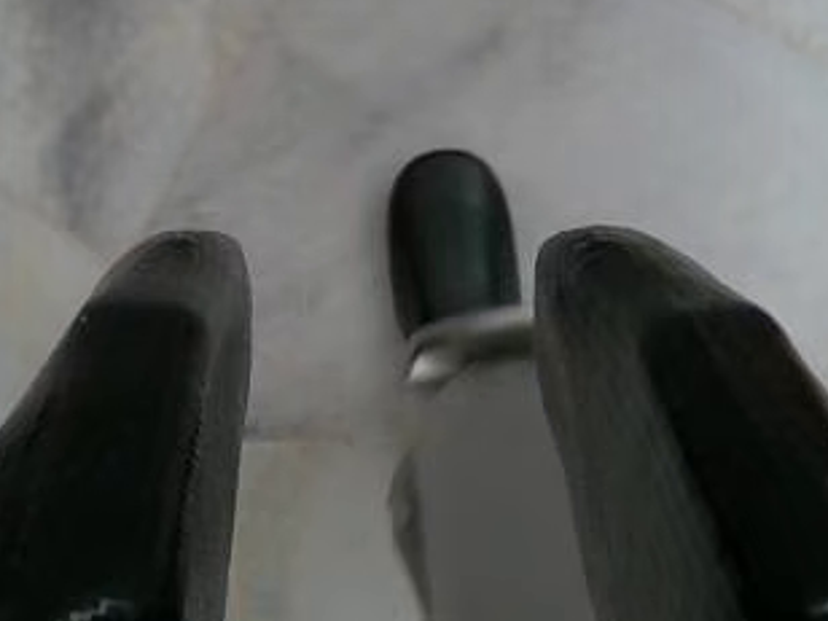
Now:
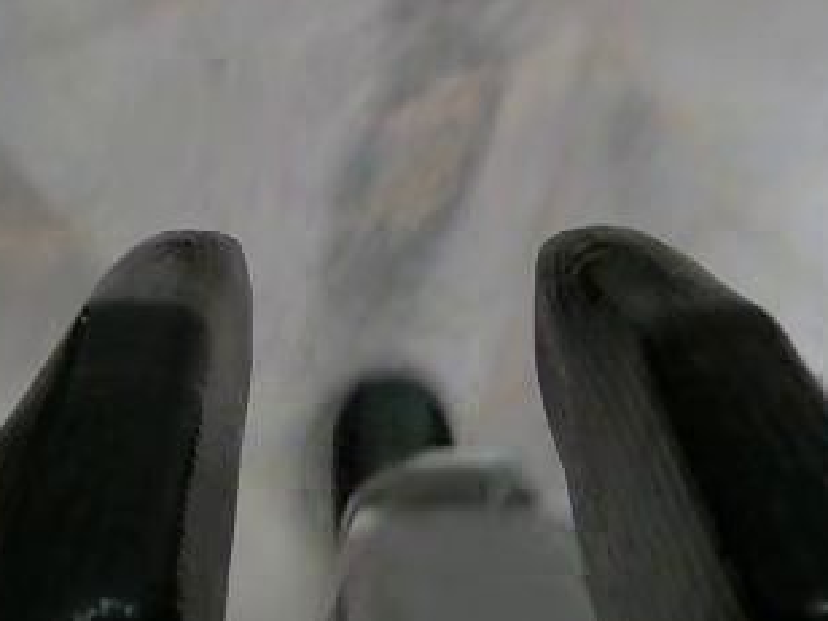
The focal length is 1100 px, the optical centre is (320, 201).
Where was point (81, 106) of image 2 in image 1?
out of view
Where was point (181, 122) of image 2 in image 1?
out of view
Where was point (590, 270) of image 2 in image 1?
on the gripper
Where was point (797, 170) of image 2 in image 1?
out of view
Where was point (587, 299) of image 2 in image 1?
on the gripper
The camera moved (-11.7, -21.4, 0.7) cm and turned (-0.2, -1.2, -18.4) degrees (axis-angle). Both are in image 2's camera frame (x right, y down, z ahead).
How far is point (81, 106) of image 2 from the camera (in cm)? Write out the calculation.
In image 1: out of view, so can't triangulate
Depth ≈ 66.9 cm
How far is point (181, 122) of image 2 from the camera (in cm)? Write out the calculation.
In image 1: out of view, so can't triangulate
Depth ≈ 66.6 cm
